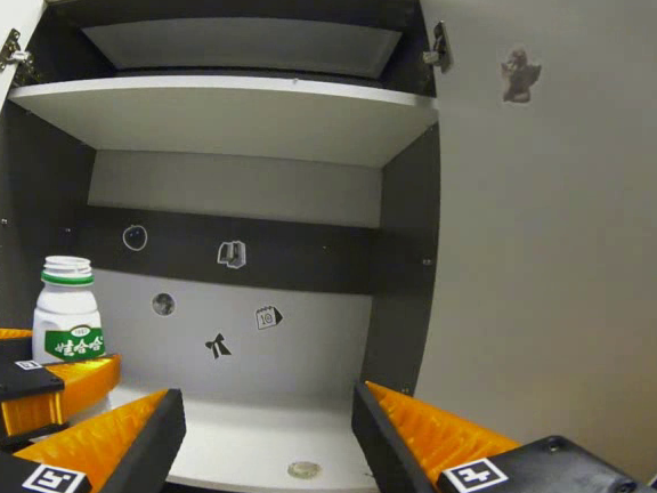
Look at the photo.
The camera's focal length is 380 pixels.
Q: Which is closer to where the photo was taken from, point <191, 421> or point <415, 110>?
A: point <415, 110>
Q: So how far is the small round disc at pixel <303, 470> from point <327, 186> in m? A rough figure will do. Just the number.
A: 0.46
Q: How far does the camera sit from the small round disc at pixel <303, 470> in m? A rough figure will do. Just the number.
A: 0.35
